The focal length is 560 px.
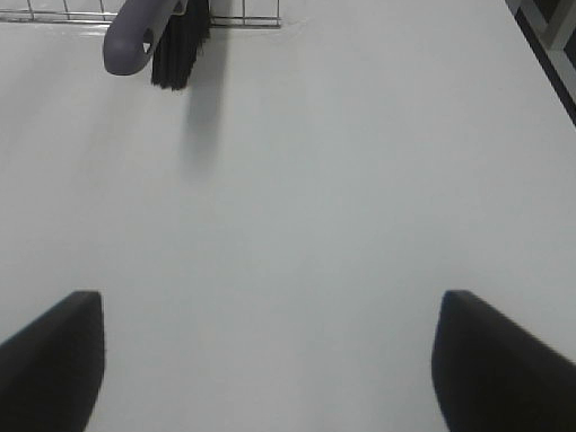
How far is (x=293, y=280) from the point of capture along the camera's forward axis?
1.322 feet

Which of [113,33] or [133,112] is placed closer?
[113,33]

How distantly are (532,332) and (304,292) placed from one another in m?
0.153

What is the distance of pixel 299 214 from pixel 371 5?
0.311 meters

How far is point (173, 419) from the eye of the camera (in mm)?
342

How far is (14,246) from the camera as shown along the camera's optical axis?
408mm

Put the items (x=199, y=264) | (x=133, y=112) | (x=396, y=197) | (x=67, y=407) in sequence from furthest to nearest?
(x=133, y=112), (x=396, y=197), (x=199, y=264), (x=67, y=407)

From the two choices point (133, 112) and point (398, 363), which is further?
point (133, 112)

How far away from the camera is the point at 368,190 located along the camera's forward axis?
18.05 inches

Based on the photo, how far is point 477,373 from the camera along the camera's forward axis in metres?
0.104

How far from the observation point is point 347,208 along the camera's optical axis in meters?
0.446

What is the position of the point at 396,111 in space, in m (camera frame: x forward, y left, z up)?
(0.519, -0.100, 0.097)

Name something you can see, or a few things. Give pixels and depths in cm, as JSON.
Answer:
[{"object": "brush", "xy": [151, 14], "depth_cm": 37.6}]

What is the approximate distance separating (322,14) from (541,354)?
1.872 ft

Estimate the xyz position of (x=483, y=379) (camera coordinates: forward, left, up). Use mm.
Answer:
(101, -34, -28)

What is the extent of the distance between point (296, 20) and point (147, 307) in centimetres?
36.3

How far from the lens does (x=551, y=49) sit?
1.596 metres

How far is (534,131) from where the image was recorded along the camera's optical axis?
51.1 centimetres
